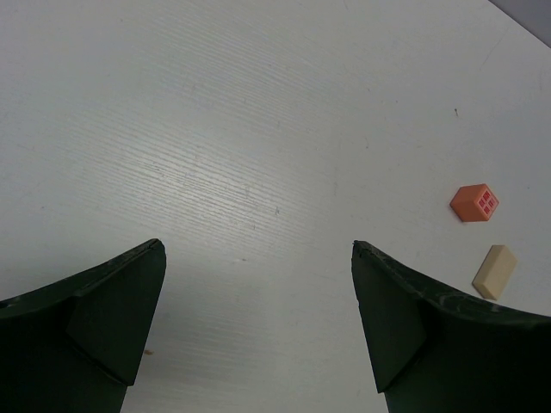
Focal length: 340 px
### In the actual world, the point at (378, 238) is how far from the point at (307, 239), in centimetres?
I get 8.0cm.

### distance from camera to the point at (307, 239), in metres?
Roughly 0.311m from the viewpoint.

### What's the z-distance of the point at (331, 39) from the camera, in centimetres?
Roughly 33.5cm.

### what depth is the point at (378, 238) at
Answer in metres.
0.340m, roughly.

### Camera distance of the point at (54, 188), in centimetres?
That's 24.0cm.

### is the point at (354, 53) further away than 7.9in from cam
Yes

